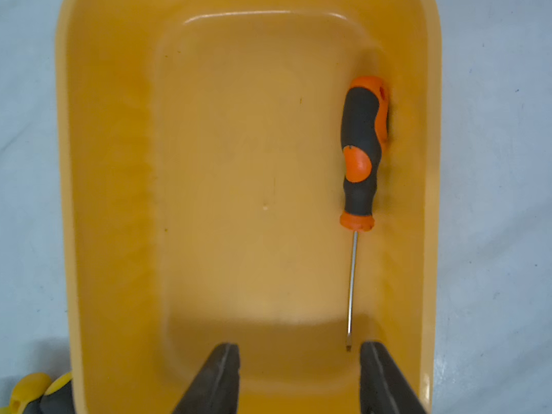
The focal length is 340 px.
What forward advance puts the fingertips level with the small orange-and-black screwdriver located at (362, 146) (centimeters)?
~9.9 centimeters
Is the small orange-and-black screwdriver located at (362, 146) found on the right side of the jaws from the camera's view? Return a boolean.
true
